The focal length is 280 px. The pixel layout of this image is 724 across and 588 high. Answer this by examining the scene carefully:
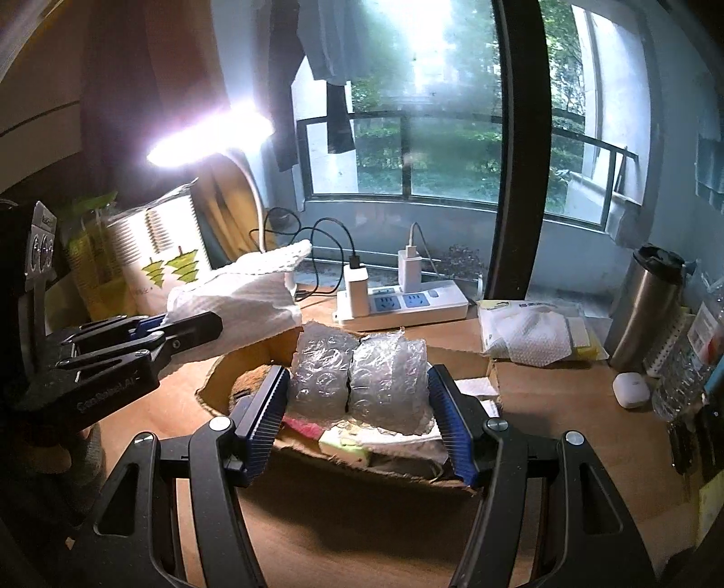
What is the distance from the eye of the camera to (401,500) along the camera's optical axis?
188mm

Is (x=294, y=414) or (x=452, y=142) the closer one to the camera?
(x=294, y=414)

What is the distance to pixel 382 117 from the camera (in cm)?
41.4

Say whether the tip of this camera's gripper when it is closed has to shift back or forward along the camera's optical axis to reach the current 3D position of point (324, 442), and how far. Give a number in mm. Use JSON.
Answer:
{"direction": "forward", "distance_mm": 90}

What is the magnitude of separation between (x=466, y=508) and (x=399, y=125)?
53.4 cm

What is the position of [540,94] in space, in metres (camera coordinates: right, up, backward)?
(0.270, 0.297, -0.262)

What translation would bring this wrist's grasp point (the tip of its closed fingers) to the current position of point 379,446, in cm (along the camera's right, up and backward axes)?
(1.5, -7.3, -5.0)

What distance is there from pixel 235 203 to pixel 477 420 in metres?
0.46

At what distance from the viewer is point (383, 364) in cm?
10.6

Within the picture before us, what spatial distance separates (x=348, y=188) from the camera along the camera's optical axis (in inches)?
20.02

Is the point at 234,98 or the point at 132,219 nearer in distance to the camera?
the point at 132,219

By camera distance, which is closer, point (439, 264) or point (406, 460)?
point (406, 460)

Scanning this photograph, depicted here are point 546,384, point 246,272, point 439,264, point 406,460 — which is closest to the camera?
point 246,272

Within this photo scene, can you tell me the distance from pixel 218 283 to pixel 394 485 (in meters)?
0.21

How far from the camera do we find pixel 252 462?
68 millimetres

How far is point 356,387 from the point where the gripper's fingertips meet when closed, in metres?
0.03

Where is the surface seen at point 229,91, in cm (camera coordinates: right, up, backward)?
(-21.3, 34.0, -33.5)

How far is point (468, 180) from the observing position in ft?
1.43

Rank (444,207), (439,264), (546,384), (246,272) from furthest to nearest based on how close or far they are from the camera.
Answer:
(439,264), (444,207), (546,384), (246,272)

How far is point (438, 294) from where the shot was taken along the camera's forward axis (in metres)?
0.40

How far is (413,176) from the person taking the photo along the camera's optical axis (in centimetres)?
46.1

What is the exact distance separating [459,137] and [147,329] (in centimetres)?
49.4

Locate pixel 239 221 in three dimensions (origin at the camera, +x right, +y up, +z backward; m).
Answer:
(-0.205, 0.128, -0.440)

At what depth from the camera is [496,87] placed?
0.32 metres

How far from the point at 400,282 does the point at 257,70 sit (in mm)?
476

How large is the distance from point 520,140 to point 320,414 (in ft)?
1.43

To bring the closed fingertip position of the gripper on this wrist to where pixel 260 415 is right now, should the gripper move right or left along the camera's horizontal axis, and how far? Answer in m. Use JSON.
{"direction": "left", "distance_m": 0.033}
